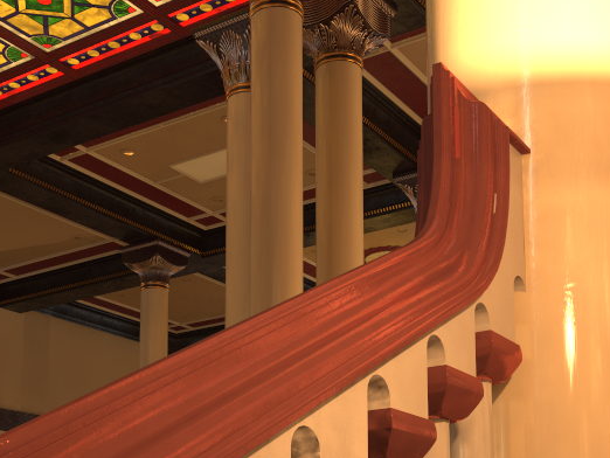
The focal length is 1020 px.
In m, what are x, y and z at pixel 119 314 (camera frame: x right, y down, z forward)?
(-3.11, 1.44, 17.27)

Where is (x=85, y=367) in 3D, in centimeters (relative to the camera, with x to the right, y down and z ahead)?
(-367, 230, 1705)

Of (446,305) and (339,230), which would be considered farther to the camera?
(339,230)

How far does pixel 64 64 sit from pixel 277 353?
30.2 ft

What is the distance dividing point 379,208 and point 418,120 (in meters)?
1.85

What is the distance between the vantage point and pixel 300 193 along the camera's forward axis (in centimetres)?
697

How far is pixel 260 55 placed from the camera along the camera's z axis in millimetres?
7223

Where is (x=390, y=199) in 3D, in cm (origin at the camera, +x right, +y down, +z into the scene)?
(100, -33, 1237)

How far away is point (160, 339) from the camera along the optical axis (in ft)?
42.2

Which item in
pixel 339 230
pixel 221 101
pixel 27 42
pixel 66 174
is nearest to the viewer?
pixel 339 230

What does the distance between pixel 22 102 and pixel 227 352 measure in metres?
9.91

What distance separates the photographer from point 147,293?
514 inches

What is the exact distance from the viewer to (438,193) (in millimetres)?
1285

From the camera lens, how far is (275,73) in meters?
7.14

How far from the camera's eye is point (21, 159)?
1085cm

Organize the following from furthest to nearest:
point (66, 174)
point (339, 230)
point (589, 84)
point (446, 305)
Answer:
point (66, 174), point (339, 230), point (589, 84), point (446, 305)

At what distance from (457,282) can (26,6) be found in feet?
27.1

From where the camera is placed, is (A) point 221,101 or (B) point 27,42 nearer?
(B) point 27,42

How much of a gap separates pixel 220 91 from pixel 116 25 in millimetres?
1061

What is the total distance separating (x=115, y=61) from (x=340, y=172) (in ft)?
9.60

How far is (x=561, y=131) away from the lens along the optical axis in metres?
1.42

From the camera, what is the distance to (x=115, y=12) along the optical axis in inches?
352

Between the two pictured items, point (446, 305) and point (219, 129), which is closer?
point (446, 305)
